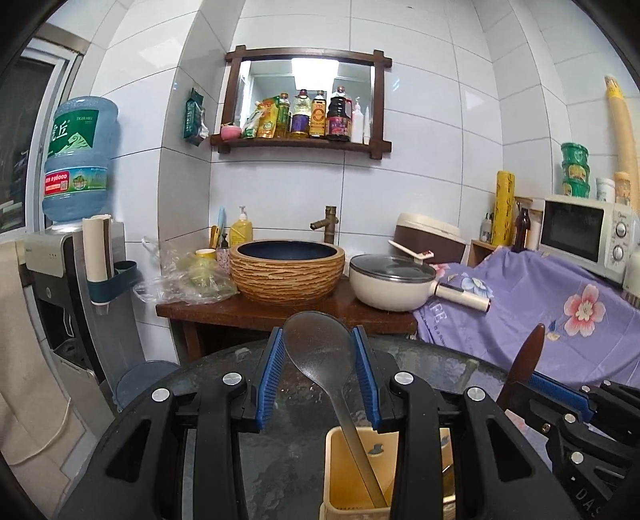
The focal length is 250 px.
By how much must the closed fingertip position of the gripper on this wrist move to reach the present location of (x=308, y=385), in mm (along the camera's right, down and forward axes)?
(-20, 174, 275)

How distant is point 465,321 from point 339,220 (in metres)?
0.657

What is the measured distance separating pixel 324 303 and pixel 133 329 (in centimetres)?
71.3

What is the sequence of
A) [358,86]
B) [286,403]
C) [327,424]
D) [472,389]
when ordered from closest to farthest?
[472,389], [327,424], [286,403], [358,86]

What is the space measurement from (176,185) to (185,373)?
63.1cm

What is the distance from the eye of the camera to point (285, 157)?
971 mm

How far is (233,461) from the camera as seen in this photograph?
4.7 centimetres

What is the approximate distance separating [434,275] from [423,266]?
0.079 m

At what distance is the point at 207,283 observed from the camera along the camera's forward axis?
0.705 m

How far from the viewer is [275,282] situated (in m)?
0.659

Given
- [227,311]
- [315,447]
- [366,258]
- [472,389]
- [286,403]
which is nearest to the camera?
[472,389]

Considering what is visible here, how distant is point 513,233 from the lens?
86.5 centimetres

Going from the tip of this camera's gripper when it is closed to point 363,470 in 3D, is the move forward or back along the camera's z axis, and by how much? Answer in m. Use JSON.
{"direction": "back", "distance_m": 0.033}

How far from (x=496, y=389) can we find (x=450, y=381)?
0.353 feet

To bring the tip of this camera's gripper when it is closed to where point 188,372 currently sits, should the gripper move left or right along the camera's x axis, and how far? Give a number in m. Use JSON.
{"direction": "left", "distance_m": 0.250}

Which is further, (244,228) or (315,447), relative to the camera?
(244,228)

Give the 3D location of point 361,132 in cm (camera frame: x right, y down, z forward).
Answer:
(17.0, -55.6, 87.6)

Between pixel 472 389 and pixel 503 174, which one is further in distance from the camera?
pixel 503 174

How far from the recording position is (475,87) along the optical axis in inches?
33.81

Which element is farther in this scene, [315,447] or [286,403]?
[286,403]

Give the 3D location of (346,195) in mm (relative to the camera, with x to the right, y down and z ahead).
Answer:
(115, -317, 1024)

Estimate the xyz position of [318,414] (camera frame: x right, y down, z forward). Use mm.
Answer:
(-1, 227, 337)

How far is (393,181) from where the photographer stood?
1.010m

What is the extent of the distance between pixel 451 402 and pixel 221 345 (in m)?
0.885

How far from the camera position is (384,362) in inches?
3.57

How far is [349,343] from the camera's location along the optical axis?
114 millimetres

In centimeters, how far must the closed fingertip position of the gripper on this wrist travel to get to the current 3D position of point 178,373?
40.0
